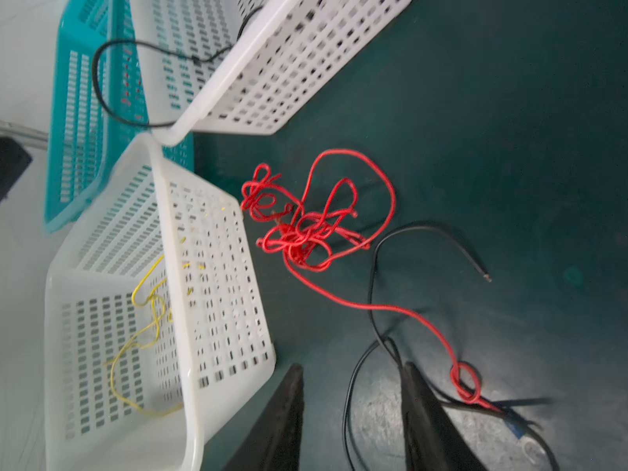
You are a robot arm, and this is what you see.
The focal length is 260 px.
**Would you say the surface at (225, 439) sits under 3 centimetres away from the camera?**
no

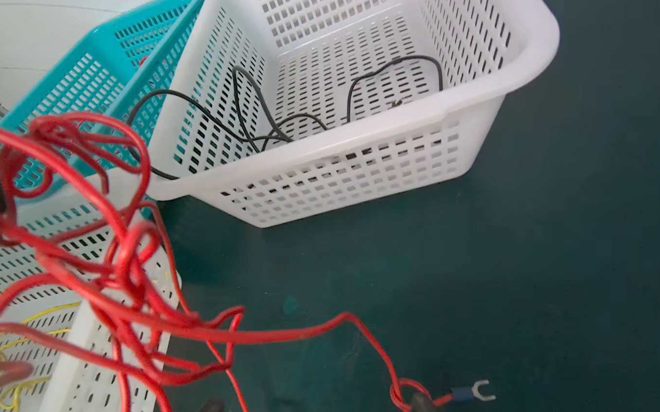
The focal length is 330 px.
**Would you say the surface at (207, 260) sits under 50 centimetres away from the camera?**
yes

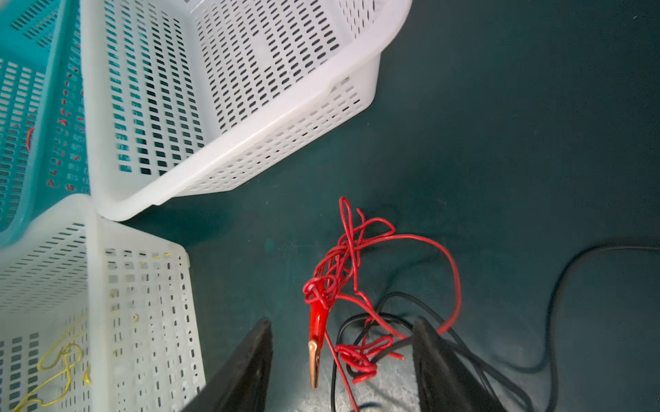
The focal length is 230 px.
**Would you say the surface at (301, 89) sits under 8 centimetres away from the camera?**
no

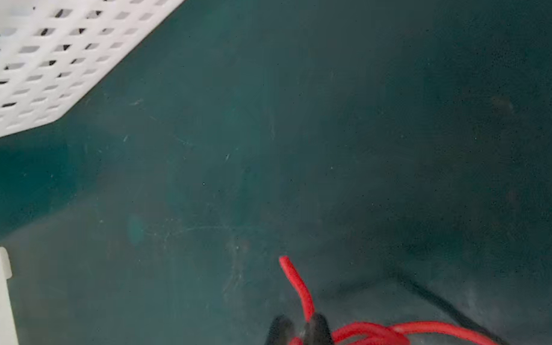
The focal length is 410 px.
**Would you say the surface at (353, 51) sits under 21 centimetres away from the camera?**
yes

